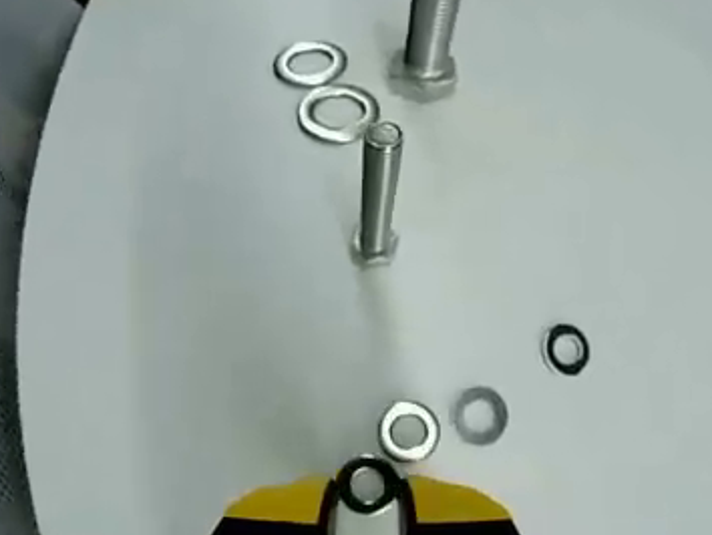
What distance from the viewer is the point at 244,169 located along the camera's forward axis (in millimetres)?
169

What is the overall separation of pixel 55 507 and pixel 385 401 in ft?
0.436

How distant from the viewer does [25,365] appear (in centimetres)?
13.3

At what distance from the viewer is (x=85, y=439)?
0.404 feet

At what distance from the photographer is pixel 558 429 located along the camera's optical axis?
12.9 cm

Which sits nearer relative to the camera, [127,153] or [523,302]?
[523,302]

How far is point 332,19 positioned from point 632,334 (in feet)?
0.725

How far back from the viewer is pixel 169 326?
142 millimetres

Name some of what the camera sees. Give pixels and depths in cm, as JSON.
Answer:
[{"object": "thicker bolt", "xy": [433, 23], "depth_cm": 15.0}, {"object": "white table", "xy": [682, 151], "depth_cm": 18.6}, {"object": "slim threaded stud", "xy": [377, 192], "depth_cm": 11.4}, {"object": "small dark washer", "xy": [367, 487], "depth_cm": 12.2}]

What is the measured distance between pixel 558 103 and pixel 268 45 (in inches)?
6.10

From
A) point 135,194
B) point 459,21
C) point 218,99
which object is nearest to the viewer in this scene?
point 135,194

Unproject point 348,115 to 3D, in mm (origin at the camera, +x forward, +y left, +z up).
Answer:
(182, 3, 68)

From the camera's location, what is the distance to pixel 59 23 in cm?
23.0

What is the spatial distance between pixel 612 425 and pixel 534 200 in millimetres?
96

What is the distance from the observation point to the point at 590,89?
19.9cm

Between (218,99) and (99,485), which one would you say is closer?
(99,485)

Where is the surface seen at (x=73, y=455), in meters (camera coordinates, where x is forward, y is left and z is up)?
(0.120, 0.104, -0.068)

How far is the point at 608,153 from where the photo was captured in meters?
0.180
